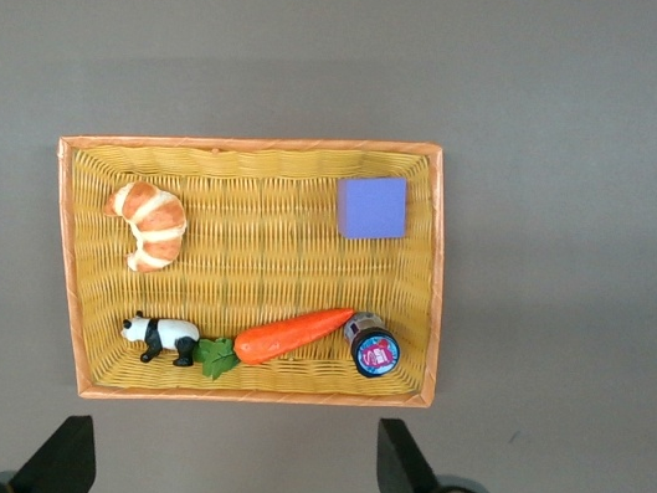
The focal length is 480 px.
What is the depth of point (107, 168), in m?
0.539
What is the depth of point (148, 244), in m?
0.524
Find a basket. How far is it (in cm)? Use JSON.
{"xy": [266, 256], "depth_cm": 56.7}
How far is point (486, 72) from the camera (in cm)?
53.7
